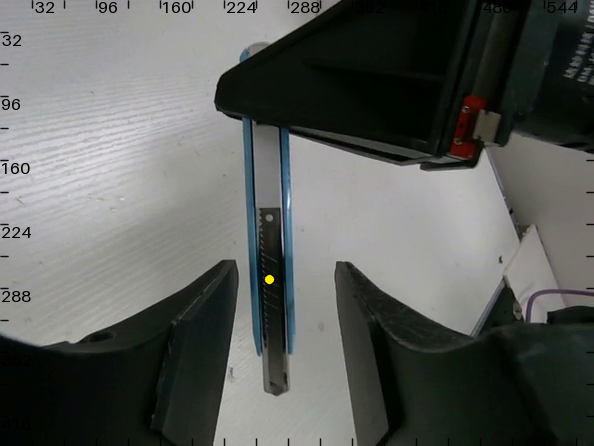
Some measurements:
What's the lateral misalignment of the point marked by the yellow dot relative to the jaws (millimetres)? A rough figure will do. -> left 6 millimetres
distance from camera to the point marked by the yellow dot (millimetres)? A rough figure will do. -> 149 millimetres
